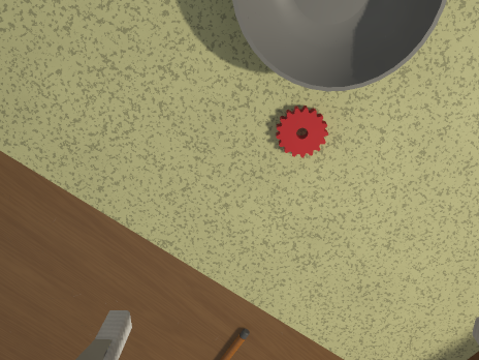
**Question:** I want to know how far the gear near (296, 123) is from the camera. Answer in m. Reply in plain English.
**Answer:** The distance between the lens and the gear near (296, 123) is 0.358 m.

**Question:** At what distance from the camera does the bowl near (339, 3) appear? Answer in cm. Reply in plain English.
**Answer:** The depth of the bowl near (339, 3) is 32.4 cm.

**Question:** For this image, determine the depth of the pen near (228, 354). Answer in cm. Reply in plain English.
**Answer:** The pen near (228, 354) has a depth from the camera of 47.0 cm.

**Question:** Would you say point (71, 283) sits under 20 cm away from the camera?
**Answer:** no

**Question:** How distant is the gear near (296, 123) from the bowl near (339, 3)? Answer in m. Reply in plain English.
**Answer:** The straight-line distance between the bowl near (339, 3) and the gear near (296, 123) is 0.096 m.

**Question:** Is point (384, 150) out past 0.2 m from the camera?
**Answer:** yes

